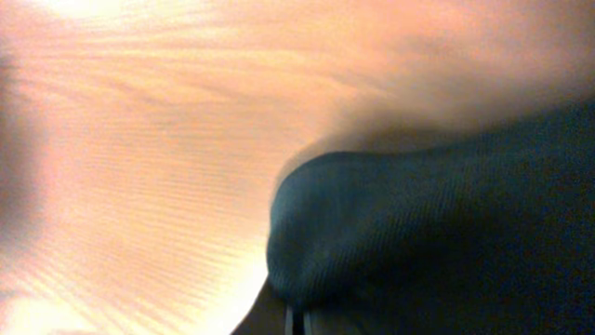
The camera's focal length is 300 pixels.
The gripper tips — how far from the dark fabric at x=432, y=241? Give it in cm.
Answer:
About 7 cm straight-line.
